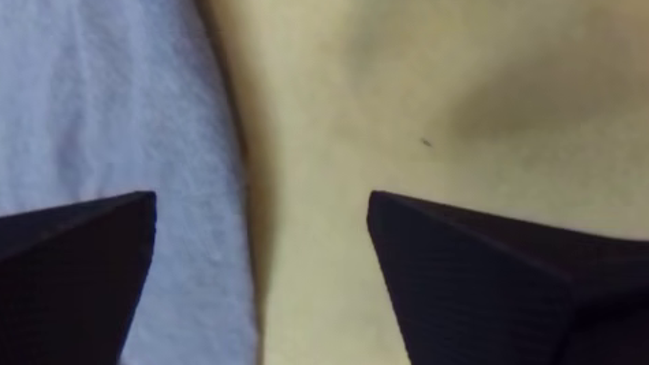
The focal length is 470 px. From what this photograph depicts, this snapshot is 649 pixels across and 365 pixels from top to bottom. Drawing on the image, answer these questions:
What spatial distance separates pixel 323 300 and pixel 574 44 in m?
0.12

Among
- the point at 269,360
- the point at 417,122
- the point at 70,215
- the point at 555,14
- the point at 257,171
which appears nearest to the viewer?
the point at 70,215

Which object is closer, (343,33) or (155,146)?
(343,33)

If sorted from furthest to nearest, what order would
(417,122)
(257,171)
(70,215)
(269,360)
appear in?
(269,360) > (257,171) > (417,122) > (70,215)

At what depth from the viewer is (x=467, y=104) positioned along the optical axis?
0.13 metres

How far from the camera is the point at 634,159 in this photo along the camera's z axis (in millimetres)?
119

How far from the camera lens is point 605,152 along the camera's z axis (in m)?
0.12

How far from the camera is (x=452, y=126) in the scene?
132 millimetres

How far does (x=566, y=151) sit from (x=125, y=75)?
15.2cm

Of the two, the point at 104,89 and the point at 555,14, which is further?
the point at 104,89

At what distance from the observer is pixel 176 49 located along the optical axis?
0.482 ft

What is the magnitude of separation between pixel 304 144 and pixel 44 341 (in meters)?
0.10

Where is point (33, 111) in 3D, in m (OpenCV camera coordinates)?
(-0.131, -0.027, 0.182)

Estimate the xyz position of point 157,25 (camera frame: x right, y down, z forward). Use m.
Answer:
(-0.057, -0.053, 0.148)

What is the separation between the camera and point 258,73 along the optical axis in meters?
0.14

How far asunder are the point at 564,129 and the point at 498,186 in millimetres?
26

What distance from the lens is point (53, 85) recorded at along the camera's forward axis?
173mm

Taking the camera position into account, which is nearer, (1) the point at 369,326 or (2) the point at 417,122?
(2) the point at 417,122

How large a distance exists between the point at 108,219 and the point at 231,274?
9.8 centimetres

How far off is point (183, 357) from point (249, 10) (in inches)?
5.93

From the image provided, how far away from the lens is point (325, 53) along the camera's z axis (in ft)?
0.45

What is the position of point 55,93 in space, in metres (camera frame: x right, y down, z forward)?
(-0.114, -0.034, 0.174)

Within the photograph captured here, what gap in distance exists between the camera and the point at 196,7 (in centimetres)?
14.3
